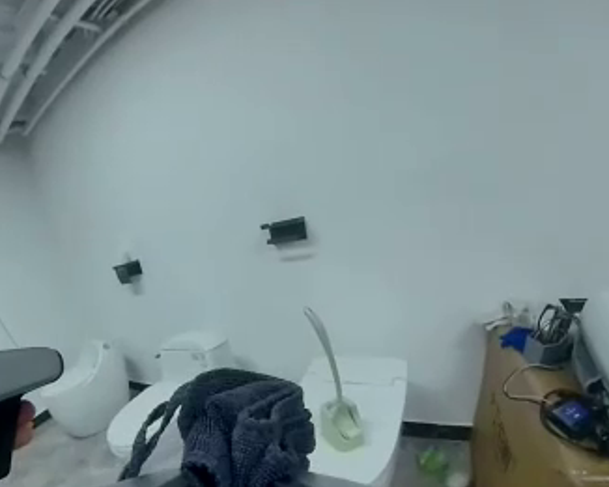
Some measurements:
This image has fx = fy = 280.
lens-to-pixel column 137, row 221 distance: 1.61 m.
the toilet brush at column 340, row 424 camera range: 0.70 m.
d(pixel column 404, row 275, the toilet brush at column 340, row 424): 0.69 m.
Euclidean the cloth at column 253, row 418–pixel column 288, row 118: 1.32 m.
